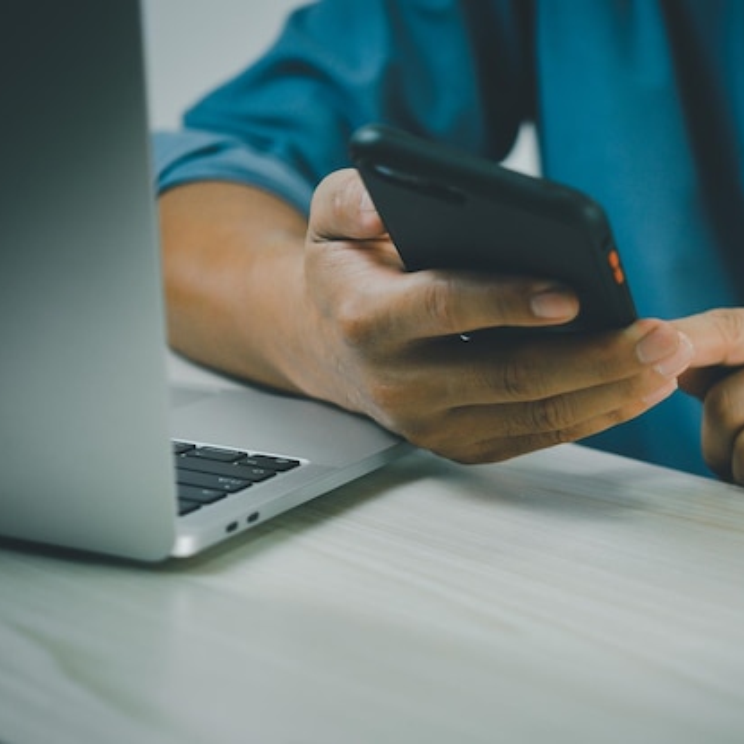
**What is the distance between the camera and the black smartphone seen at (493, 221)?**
69.2 centimetres

